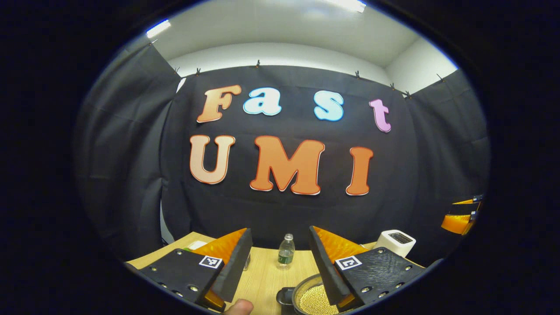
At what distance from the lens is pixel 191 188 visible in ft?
2.335

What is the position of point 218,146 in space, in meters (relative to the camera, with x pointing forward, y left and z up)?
(0.724, 0.342, 0.077)

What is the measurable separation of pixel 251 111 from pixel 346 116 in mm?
558

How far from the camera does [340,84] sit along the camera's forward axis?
74.7cm

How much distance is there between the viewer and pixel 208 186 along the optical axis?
70.5 cm

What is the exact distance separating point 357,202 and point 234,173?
72.5 cm

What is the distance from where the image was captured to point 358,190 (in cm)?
68.4

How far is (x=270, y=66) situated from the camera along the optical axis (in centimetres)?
79.8

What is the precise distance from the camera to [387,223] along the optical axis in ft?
2.147

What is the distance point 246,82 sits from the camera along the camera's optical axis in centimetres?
79.9

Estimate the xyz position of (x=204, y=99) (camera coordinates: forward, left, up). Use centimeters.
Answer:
(79.0, 53.6, 48.1)

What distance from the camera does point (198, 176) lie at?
2.325ft

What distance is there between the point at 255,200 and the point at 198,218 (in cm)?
45.0

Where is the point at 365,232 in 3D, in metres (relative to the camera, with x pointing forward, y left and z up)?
(0.660, -0.561, -0.550)

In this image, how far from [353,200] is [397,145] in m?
0.526

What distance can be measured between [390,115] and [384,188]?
1.900 feet

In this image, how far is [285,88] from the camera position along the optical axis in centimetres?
76.1

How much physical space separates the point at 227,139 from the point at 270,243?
2.466 ft
